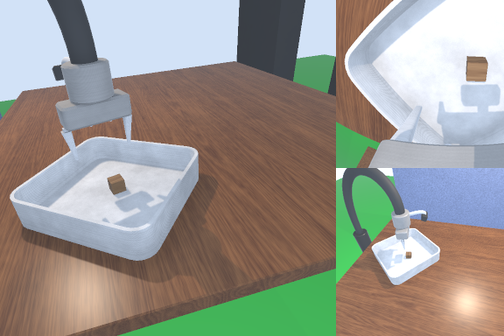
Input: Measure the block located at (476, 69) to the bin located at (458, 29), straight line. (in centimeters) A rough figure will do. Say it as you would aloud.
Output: Six centimetres
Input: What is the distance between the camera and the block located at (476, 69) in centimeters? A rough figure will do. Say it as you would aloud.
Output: Nineteen centimetres
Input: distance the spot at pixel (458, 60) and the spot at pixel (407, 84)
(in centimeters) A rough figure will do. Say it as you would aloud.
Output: Nine centimetres
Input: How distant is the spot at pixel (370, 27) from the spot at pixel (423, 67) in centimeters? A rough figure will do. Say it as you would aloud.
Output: Ten centimetres
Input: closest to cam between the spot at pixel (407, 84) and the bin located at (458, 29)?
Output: The bin located at (458, 29)
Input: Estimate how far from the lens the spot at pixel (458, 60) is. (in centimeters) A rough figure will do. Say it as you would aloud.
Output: Twenty-two centimetres
